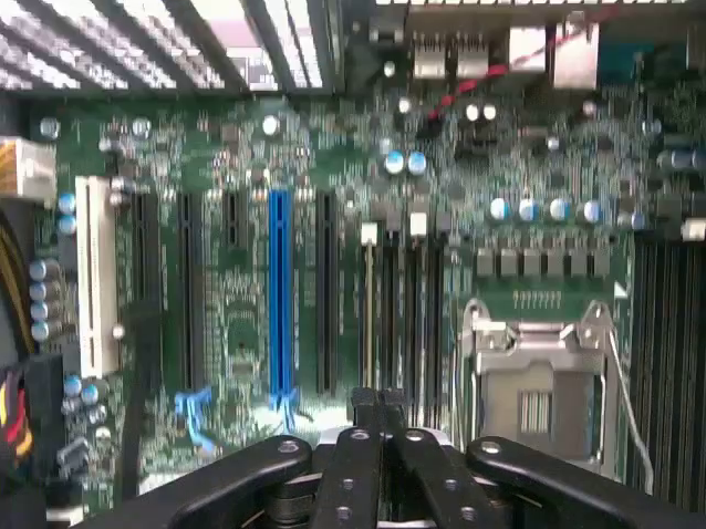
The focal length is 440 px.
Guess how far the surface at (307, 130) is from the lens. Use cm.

19.7 cm

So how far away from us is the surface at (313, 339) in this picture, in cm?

20.0 cm

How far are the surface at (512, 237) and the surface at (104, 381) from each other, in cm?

20.1 cm

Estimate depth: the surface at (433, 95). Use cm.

19.2 cm

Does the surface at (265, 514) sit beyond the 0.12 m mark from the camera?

no

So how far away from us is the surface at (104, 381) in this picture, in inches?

8.0 in

